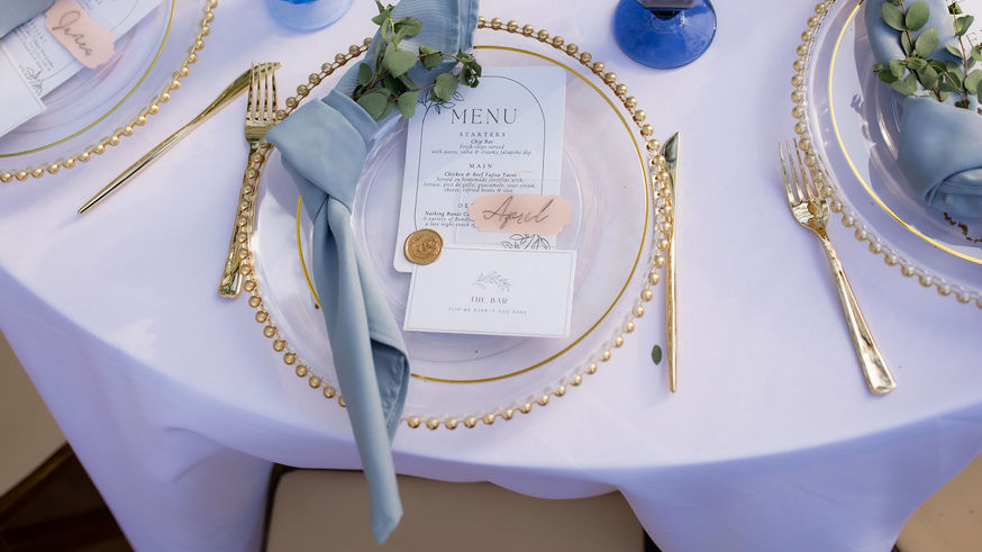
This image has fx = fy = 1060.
So how far is the gold beaded charger plate at column 481, row 359 from the printed menu card at column 489, row 207?
Options: 0.175 metres | 0.075 metres | 0.115 metres | 0.267 metres
-> 0.115 metres
what is distance of the spot at pixel column 27, row 209 to the camera
Options: 0.406 metres | 0.881 metres | 1.297 metres | 0.598 metres
-> 0.881 metres
What depth does the camera see the gold beaded charger plate at column 481, row 359 at?
Options: 1.336 metres | 0.777 metres | 0.451 metres | 2.299 metres
-> 0.777 metres
Is the printed menu card at column 489, row 207 more distant from the camera than 1 metre?
Options: Yes | No
-> No
